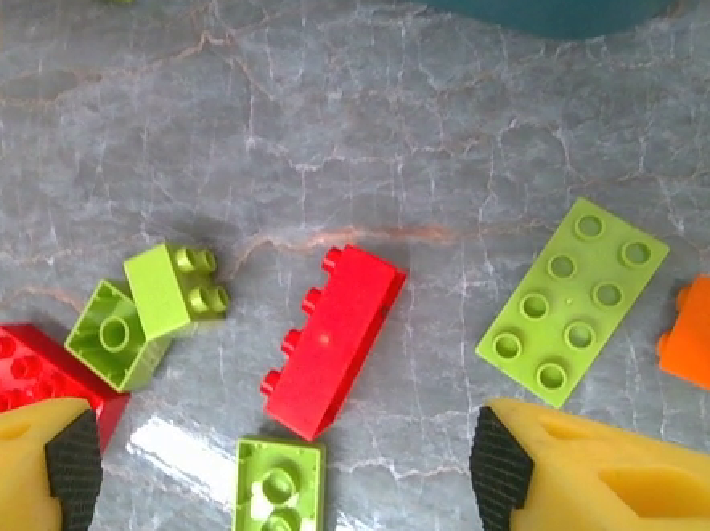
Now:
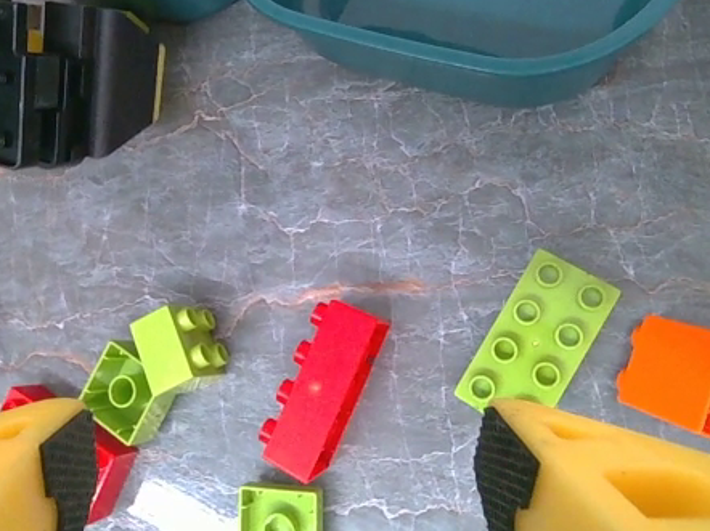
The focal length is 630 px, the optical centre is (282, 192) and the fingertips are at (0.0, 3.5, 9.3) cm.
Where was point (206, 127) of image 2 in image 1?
[213, 51]
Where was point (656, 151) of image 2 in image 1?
out of view
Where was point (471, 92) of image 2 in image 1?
[512, 18]
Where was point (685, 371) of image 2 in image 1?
out of view
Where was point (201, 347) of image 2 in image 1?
[200, 290]
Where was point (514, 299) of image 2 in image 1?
[548, 252]
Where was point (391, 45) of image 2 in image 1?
out of view
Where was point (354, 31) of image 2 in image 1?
out of view
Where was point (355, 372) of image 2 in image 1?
[368, 325]
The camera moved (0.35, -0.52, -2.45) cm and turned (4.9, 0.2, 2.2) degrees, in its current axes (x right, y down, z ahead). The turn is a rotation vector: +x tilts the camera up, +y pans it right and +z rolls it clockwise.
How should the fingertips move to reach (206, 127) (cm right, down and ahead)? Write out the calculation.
Same point in image 1: (213, 51)
Lens distortion: small
With the camera's turn undone = (213, 51) rotated by (-4.9, -0.2, -2.2) degrees = (208, 109)
Shift in y = 109 - 127 = -18 px
Pixels from centre = 109 - 192 = -83 px
Depth = (focal length * move down - pixels from centre * move ahead) / shift = (630 * (-0.52) - (-83) * (-2.45)) / (-18) = (-327.6 - 203.35) / (-18) = -530.95 / (-18) = 29.5 cm
Right of the camera = (x - centre x) * depth / focal length = (206 - 282) * 29.5 / 630 = -3.6 cm
Down from the camera = (y - centre y) * depth / focal length = (127 - 192) * 29.5 / 630 = -3.0 cm
Offset = (right, down, depth) - fingertips = (-3.6, -3.0, 29.5) - (0.0, 3.5, 9.3) = (-3.6, -6.5, 20.2) cm
Between the fingers? no
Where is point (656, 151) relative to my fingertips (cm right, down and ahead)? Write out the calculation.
Same point in image 1: out of view, so can't triangulate
Estimated depth ≈ 23.6 cm
Right of the camera = (x - centre x) * depth / focal length = (656 - 282) * 23.6 / 630 = 14.0 cm
Down from the camera = (y - centre y) * depth / focal length = (151 - 192) * 23.6 / 630 = -1.5 cm
Offset = (right, down, depth) - fingertips = (14.0, -1.5, 23.6) - (0.0, 3.5, 9.3) = (14.0, -5.0, 14.3) cm
Between the fingers? no
